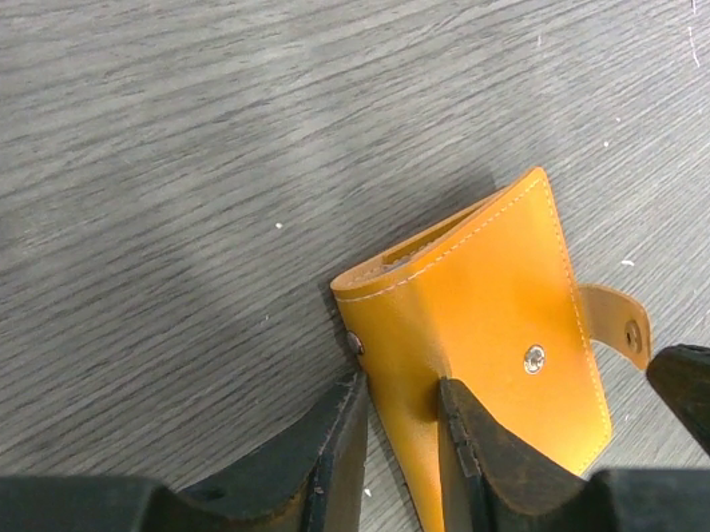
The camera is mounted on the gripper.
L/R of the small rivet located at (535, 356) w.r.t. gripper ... right
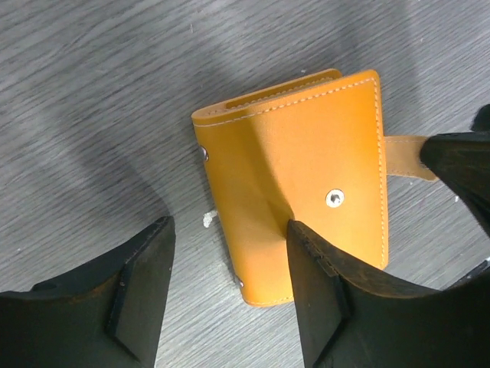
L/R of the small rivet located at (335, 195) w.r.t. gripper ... right
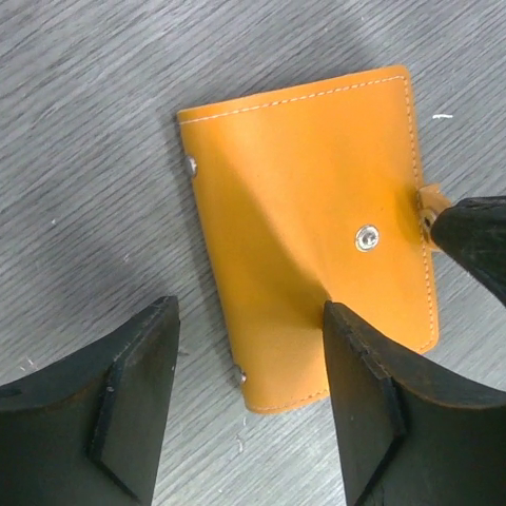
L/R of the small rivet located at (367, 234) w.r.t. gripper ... right
